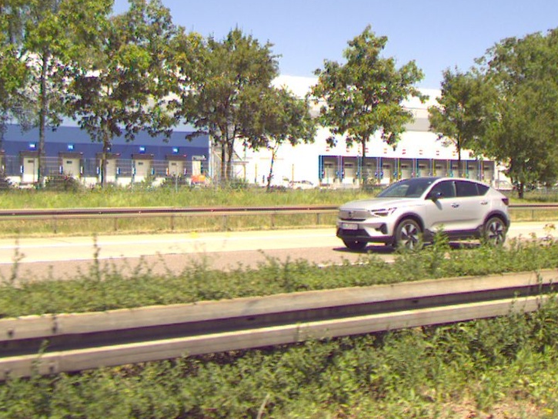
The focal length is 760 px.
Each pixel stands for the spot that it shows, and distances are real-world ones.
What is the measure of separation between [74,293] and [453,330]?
9.24 ft

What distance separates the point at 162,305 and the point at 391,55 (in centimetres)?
4515

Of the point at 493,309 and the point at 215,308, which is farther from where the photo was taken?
the point at 493,309

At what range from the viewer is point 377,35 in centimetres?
4825

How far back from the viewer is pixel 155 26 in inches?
1661

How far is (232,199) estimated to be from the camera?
101ft

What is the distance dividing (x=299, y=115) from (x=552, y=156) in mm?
14534

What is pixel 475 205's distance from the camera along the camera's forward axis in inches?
686

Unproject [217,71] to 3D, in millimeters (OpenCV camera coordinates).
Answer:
(-3565, -7602, 42785)

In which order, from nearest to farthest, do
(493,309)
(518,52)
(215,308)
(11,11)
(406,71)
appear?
(215,308)
(493,309)
(11,11)
(406,71)
(518,52)

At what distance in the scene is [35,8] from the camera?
38397mm

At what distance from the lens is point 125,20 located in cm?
4170

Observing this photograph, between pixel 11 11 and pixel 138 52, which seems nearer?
pixel 11 11

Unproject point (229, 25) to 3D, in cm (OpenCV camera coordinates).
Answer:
(-315, -1119, 4722)

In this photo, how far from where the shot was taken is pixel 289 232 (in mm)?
20896

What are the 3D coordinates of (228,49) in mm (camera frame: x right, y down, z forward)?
(-3034, -8979, 43700)

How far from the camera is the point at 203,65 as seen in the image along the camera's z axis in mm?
44433

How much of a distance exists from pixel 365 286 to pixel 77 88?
4367 cm

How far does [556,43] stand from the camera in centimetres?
6817

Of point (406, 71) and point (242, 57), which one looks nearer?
point (242, 57)

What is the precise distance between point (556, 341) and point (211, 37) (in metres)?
43.2

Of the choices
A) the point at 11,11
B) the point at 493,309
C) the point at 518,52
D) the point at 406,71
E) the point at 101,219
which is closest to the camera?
the point at 493,309

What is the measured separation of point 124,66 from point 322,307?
121ft
